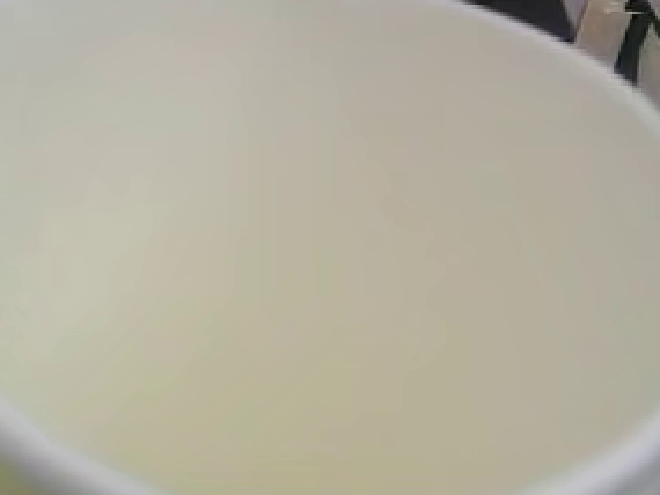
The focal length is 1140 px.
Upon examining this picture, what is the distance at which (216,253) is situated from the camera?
0.114 meters

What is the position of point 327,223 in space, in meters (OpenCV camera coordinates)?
(0.000, -0.002, 0.111)

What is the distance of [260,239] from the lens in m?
0.113

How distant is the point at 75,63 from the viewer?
0.097 metres

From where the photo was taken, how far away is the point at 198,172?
0.355 ft

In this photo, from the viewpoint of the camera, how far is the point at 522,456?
0.105 meters

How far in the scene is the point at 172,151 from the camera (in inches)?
4.18

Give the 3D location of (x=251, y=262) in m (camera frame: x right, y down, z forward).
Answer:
(-0.008, 0.002, 0.115)

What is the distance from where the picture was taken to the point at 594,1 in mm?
2233

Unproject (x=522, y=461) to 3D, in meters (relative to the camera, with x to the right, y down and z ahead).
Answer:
(0.017, 0.019, 0.105)

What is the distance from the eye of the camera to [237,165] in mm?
108

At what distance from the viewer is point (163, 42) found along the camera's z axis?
101mm

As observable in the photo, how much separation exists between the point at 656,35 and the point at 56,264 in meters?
2.289
